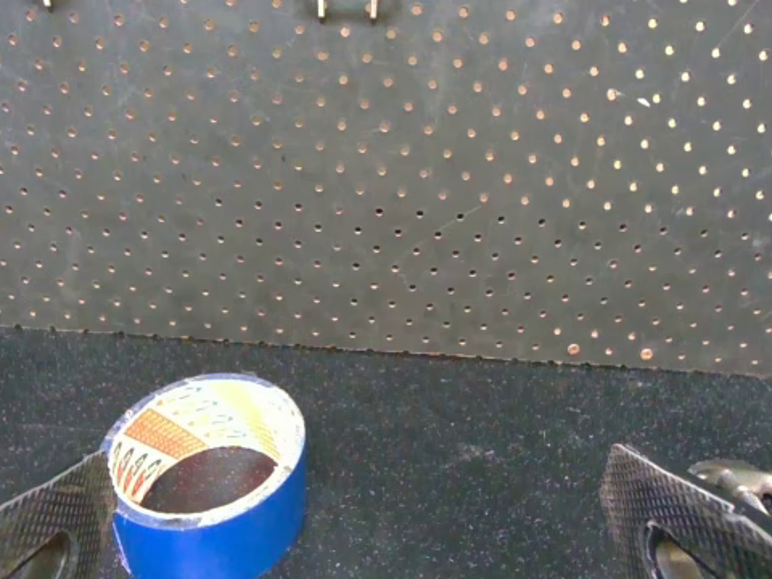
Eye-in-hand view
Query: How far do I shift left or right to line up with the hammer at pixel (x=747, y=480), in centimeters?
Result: Right: 20.3 cm
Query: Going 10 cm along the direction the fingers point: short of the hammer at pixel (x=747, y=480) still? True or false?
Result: True
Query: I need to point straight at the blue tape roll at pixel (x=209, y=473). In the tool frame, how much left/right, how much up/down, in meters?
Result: Left: 0.082 m, down: 0.142 m
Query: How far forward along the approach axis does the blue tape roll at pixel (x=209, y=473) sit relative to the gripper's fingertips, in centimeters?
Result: 12.6 cm
